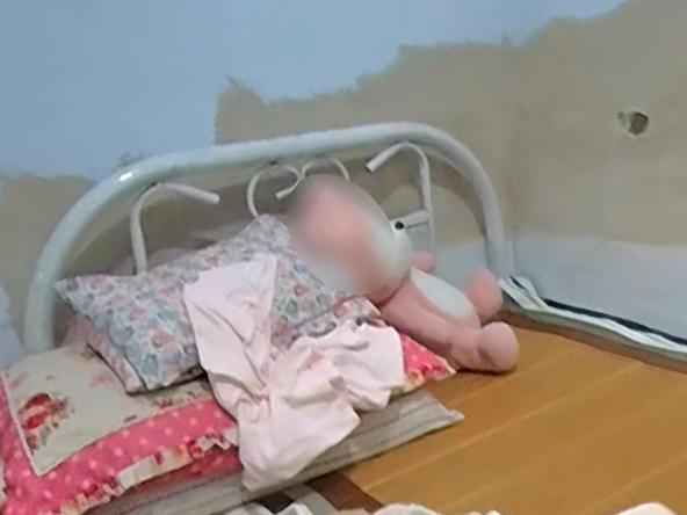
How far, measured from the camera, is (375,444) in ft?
3.913

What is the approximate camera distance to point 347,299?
1.310 meters

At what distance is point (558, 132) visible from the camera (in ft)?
5.666

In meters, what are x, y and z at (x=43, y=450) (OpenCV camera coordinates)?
(-0.427, 0.275, 0.979)

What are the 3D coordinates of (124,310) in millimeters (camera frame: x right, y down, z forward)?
(-371, 90, 1167)

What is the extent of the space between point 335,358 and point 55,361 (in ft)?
1.630

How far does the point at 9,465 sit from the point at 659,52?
4.881 feet

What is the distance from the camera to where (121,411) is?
1.040 metres

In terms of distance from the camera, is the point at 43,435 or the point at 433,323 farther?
the point at 433,323

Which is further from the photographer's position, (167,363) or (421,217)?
(421,217)

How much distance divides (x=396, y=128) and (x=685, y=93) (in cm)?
64.4

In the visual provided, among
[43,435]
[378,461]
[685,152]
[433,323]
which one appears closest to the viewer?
[43,435]

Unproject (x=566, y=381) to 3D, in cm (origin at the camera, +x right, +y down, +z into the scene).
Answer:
(46.2, 25.6, 142.2)

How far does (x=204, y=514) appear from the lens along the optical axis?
1.078 metres

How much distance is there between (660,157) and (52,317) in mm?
1378

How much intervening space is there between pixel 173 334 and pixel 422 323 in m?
0.542

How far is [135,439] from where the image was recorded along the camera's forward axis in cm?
100.3

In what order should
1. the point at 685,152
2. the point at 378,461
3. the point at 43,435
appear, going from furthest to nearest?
the point at 685,152
the point at 378,461
the point at 43,435

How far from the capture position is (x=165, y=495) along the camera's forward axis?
1035mm

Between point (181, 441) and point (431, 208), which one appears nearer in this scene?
point (181, 441)

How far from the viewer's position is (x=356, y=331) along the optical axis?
4.124 ft

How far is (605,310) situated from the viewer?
5.801ft

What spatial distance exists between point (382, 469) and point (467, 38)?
1.236 meters
